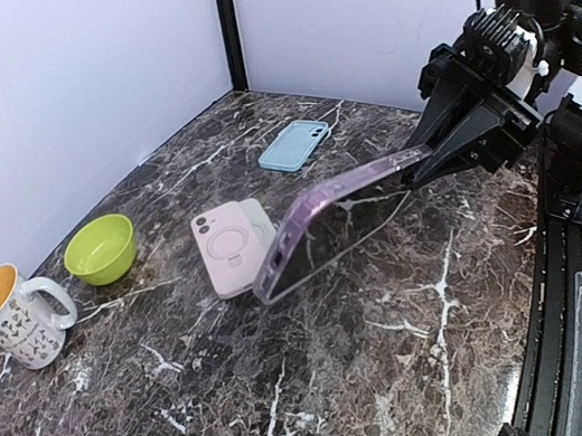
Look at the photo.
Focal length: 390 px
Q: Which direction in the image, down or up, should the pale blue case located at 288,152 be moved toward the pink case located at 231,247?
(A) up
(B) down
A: B
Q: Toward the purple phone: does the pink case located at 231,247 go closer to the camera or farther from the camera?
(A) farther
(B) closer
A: B
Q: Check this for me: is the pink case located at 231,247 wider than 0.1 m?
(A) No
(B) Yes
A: A
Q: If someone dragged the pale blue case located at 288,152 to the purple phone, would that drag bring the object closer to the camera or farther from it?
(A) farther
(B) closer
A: B
